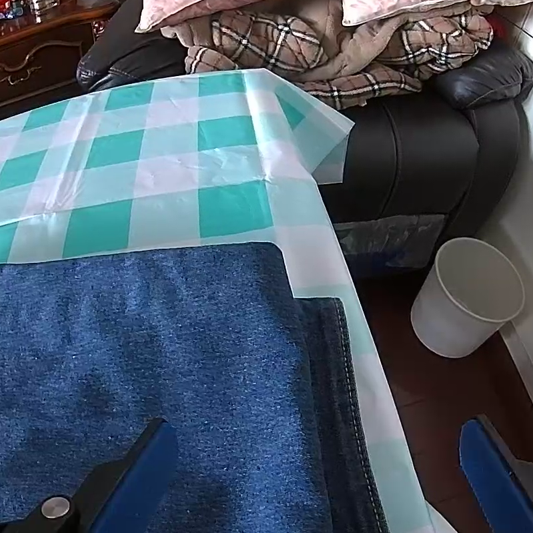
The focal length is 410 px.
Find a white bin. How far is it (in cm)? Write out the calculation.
Pixel: (471, 290)
Edge pixels: (433, 263), (492, 333)
Span in pixels = sqrt((492 - 433)^2 + (333 - 263)^2) = 92 px
True span ≈ 20.8 cm
Distance = focal length * true span / span in pixels = 410 * 20.8 / 92 = 92.7 cm
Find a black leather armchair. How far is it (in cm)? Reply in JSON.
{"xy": [431, 161], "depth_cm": 71.4}
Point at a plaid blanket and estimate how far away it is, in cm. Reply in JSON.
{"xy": [345, 67], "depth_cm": 61.5}
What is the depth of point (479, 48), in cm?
61.7
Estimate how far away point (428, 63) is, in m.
0.660
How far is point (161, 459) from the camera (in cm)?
9.6
